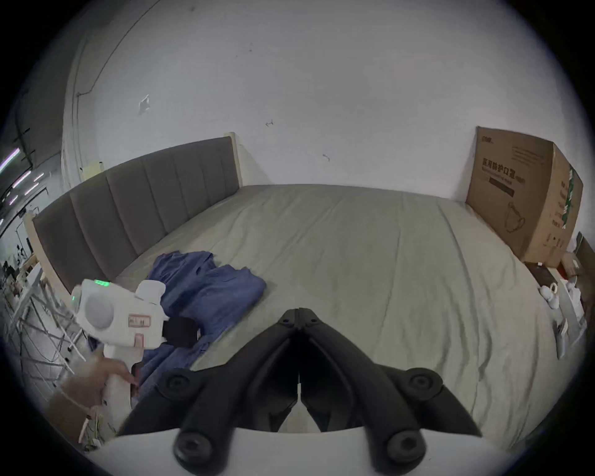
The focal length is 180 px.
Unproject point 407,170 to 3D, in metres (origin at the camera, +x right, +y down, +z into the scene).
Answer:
(0.611, -0.378, 0.809)

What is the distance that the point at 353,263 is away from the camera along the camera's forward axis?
405 millimetres

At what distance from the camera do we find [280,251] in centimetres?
47.0

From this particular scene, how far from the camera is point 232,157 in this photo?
984 millimetres

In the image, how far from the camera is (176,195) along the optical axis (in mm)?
646

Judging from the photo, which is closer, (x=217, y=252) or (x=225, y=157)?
(x=217, y=252)

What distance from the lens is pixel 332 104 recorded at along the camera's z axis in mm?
750

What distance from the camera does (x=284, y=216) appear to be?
65.2 cm

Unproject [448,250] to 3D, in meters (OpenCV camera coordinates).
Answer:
(0.457, 0.036, 0.404)

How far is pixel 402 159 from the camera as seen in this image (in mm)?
789

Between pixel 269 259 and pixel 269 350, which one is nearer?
pixel 269 350

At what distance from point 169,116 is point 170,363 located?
172.2cm

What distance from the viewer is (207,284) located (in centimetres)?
36.8

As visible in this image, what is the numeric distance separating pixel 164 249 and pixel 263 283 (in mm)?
441

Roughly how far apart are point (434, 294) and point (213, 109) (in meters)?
1.460

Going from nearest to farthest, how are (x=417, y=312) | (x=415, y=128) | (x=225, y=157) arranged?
1. (x=417, y=312)
2. (x=415, y=128)
3. (x=225, y=157)

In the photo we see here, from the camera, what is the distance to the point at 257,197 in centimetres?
86.5

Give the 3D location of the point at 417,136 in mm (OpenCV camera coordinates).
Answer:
(639, -544, 693)

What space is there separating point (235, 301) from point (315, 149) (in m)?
0.886

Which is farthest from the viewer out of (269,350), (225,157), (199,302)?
(225,157)

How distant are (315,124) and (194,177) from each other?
2.259ft

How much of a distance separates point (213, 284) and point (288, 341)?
0.350 metres

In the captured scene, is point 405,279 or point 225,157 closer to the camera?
point 405,279
